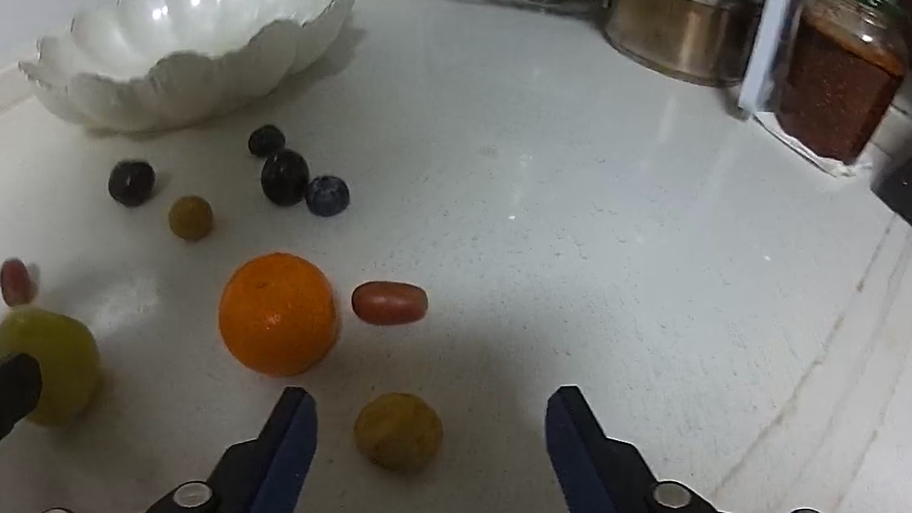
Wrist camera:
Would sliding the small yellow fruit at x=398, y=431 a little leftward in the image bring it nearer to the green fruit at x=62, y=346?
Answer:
Yes.
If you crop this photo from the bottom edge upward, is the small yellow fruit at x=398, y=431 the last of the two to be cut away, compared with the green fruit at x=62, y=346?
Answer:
No.
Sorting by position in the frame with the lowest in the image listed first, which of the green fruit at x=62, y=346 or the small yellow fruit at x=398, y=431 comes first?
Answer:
The small yellow fruit.
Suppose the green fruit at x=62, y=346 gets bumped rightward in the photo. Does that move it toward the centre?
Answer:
Yes.
